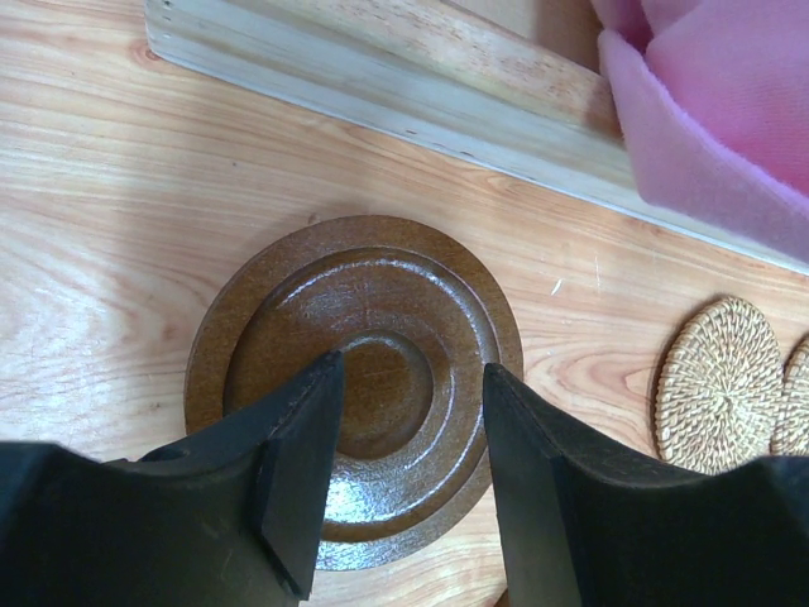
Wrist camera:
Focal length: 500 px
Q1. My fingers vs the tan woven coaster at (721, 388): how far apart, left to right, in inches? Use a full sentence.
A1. Relative to the jaws, the side-to-side position of the tan woven coaster at (721, 388) is 5.9 in to the right.

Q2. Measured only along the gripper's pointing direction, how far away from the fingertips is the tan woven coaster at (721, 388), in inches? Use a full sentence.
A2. Moving straight along its axis, the tool tip reaches the level of the tan woven coaster at (721, 388) after 1.8 in.

